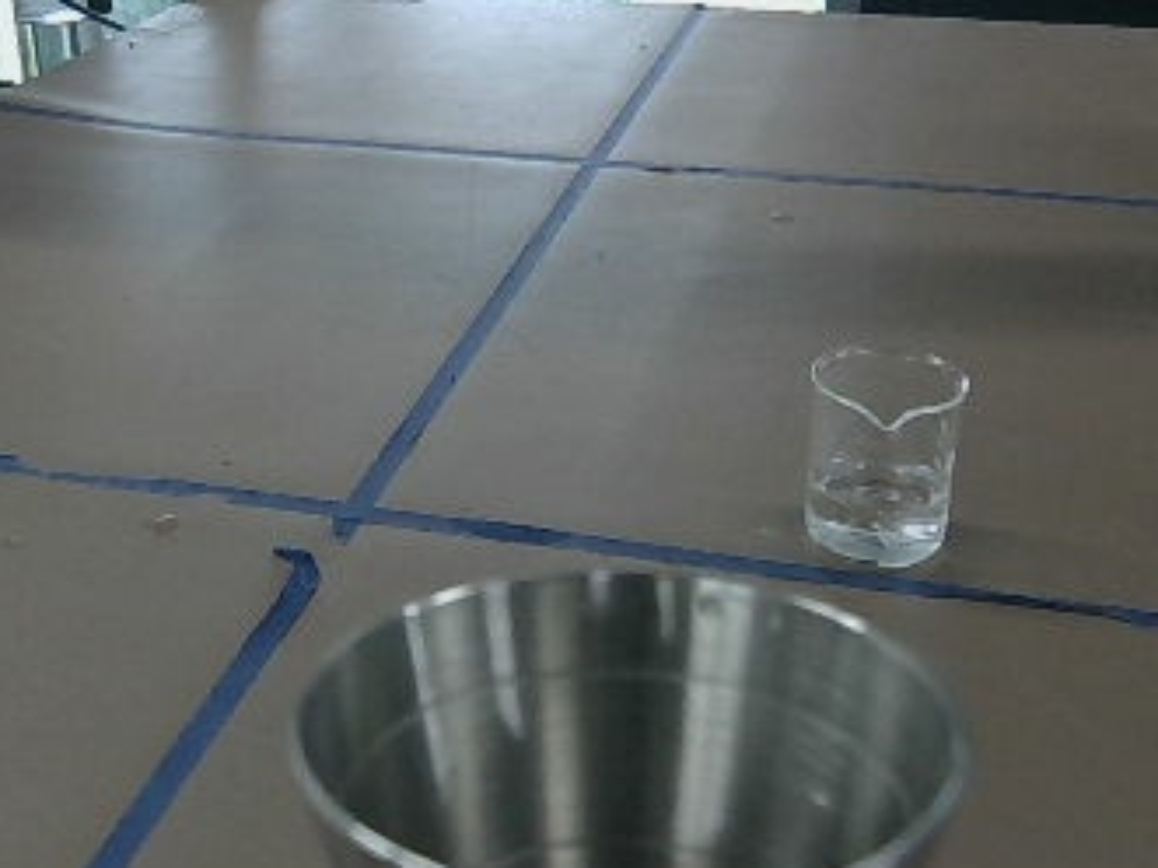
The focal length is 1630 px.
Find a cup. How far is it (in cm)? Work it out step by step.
Position in the image: (900, 481)
Opposite edges: (810, 448), (952, 466)
Size in the image = √((952 − 810)² + (466 − 448)²) = 143 px
True size ≈ 4.5 cm
Depth = focal length × true size ÷ size in the image = 1630 × 4.5 ÷ 143 = 51.3 cm
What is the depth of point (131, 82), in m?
1.069
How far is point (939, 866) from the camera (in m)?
0.406
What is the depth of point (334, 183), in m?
0.883
